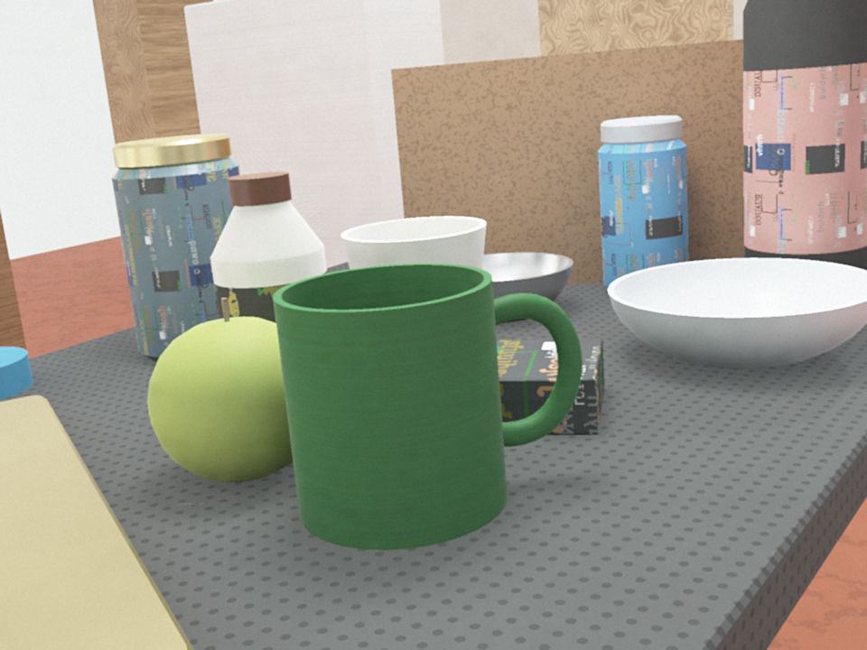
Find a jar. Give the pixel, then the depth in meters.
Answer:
[642, 195], 0.689 meters

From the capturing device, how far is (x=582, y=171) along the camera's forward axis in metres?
0.751

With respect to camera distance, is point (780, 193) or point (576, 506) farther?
point (780, 193)

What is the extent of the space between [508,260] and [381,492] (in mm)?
391

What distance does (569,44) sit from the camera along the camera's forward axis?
7.644ft

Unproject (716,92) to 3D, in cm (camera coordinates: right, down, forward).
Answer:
(20.4, -16.7, 73.0)

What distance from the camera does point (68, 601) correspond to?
324mm

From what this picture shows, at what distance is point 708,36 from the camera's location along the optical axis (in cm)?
214.1

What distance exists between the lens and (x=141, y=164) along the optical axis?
609 millimetres

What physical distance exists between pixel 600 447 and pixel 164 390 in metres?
0.188

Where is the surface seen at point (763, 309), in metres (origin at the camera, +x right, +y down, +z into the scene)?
(0.198, -0.009, 0.607)

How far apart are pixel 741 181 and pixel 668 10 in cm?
156.7

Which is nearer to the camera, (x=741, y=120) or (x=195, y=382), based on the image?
(x=195, y=382)

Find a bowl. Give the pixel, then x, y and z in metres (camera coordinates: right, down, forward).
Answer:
(743,298), at (0.189, -0.016, 0.616)

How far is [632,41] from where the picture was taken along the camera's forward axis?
2.240 m

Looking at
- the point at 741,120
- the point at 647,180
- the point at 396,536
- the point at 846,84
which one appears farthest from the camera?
the point at 741,120

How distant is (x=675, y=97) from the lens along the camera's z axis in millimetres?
733

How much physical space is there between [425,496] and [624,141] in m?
0.396

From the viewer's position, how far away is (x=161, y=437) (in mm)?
424
